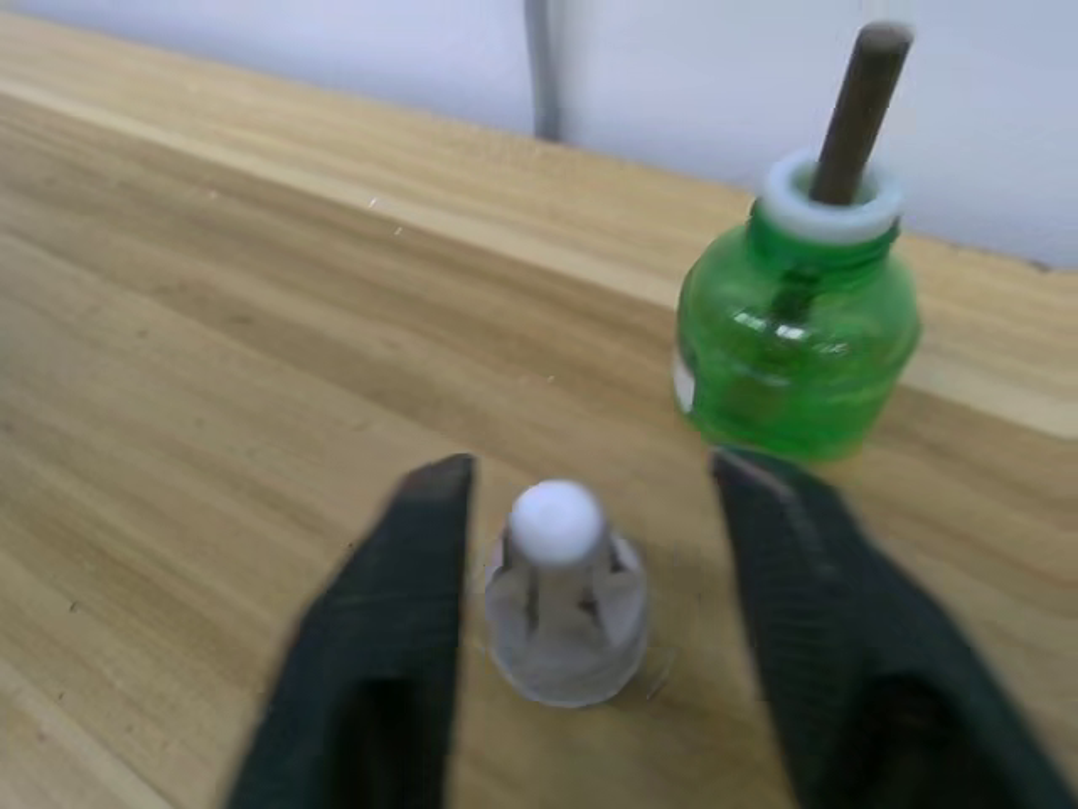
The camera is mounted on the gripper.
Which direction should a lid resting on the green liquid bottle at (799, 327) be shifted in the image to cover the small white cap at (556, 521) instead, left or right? left
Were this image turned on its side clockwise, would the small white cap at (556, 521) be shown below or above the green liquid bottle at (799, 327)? above
